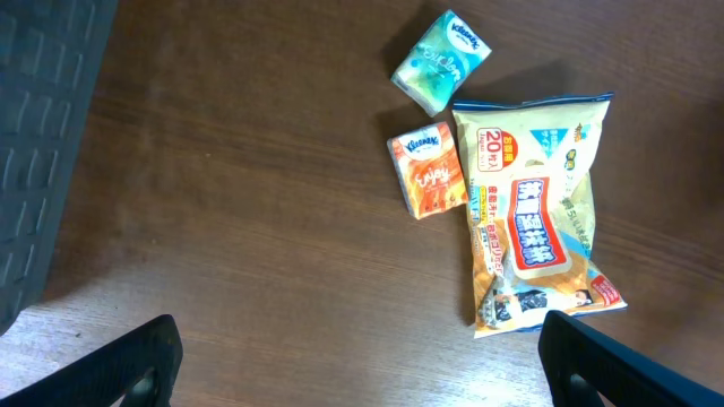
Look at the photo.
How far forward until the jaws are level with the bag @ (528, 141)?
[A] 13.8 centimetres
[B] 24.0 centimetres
B
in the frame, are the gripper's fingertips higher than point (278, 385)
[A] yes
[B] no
A
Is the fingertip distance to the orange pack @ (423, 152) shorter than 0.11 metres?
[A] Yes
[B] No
B
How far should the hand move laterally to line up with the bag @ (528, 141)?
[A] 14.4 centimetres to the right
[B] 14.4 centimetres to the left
A
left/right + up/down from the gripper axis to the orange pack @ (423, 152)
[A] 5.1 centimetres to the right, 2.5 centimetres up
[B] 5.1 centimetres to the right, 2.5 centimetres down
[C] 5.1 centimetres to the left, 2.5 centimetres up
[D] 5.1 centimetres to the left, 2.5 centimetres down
B
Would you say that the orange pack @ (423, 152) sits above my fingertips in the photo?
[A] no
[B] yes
B
